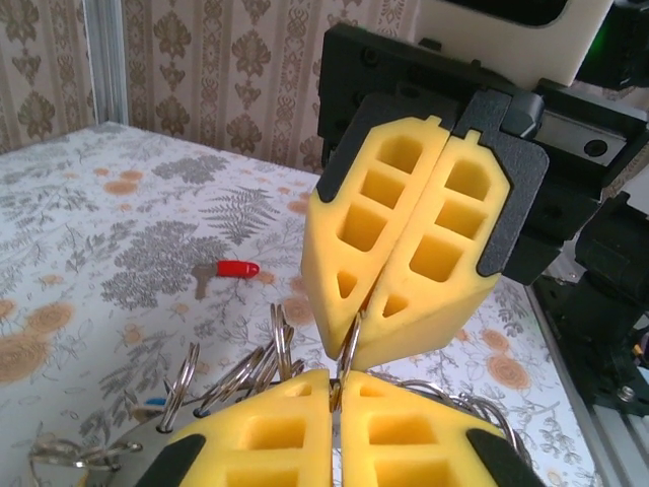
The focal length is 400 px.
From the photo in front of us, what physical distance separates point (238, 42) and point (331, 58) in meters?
0.606

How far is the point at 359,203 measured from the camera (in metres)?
0.102

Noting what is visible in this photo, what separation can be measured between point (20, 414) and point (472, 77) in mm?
310

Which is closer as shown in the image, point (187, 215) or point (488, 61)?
point (488, 61)

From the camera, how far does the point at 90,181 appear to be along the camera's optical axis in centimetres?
50.9

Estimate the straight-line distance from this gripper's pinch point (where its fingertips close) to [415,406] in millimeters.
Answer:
26

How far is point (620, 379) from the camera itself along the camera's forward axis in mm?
363

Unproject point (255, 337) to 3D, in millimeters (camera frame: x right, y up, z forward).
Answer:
(-62, -80, 338)

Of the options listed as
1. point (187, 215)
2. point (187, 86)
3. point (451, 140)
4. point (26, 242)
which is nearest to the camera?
point (451, 140)

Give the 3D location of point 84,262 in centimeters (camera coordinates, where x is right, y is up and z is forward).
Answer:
(-23.3, -1.7, 37.5)

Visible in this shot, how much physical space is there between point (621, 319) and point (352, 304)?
16.05 inches

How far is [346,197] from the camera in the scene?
103 millimetres

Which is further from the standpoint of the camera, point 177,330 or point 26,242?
point 26,242

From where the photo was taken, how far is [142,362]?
11.59 inches

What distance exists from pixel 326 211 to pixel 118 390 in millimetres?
248

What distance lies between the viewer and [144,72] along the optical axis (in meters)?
0.708

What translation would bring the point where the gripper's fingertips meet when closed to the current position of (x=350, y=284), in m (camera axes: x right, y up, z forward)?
(0.004, 0.024, 0.004)

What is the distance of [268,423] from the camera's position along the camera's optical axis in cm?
7.2

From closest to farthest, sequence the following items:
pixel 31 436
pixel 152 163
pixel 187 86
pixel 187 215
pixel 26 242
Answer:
pixel 31 436 < pixel 26 242 < pixel 187 215 < pixel 152 163 < pixel 187 86

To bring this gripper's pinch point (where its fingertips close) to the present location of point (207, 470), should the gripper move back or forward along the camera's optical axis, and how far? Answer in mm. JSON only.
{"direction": "back", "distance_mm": 38}

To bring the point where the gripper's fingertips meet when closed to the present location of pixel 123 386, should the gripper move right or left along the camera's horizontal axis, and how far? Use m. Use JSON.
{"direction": "left", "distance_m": 0.146}

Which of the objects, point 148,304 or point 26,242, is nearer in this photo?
point 148,304

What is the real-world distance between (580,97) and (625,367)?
374 millimetres

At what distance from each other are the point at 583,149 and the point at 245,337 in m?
0.283

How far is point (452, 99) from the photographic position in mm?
119

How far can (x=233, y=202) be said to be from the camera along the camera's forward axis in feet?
1.763

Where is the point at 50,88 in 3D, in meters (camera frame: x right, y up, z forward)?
(-0.437, 0.244, 0.615)
